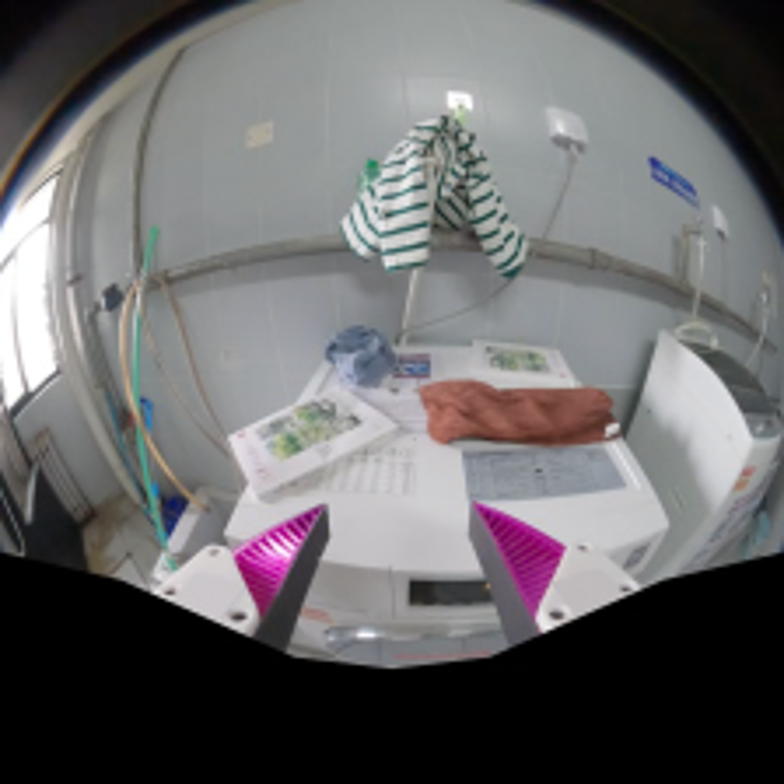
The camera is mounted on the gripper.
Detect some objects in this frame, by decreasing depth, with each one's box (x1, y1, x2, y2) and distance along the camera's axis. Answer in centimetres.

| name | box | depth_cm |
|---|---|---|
| white box | [472, 340, 578, 388] | 64.9 |
| blue crumpled cloth | [326, 326, 396, 388] | 63.2 |
| grey metal pipe | [150, 231, 760, 340] | 59.9 |
| green striped shirt | [340, 116, 528, 276] | 48.0 |
| brown folded cloth | [420, 382, 616, 444] | 47.5 |
| white box | [228, 388, 399, 497] | 45.0 |
| white washing machine | [224, 346, 668, 665] | 28.1 |

